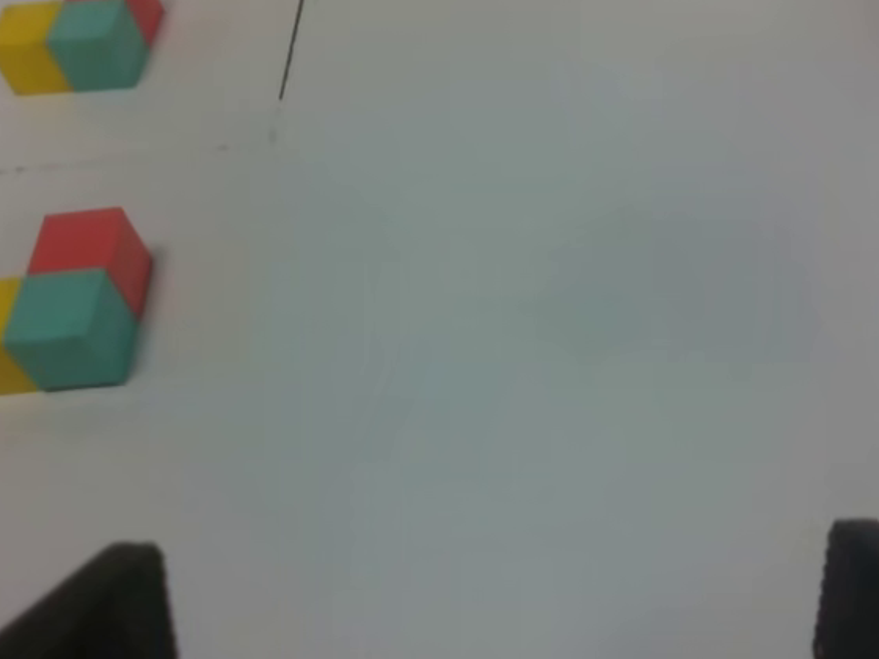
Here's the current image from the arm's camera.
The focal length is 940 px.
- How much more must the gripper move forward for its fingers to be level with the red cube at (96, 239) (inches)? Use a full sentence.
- The remaining forward travel before the fingers are even with the red cube at (96, 239) is 13.6 in.
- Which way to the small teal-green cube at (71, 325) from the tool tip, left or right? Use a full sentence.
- In this image, the small teal-green cube at (71, 325) sits on the gripper's left.
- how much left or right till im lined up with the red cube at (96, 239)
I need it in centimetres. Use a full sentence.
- Relative to the jaws, the side-to-side position of the red cube at (96, 239) is 17.3 cm left.
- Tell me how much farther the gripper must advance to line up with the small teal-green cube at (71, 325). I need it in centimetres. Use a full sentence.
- In the gripper's forward direction, the gap from the tips to the small teal-green cube at (71, 325) measures 30.2 cm.
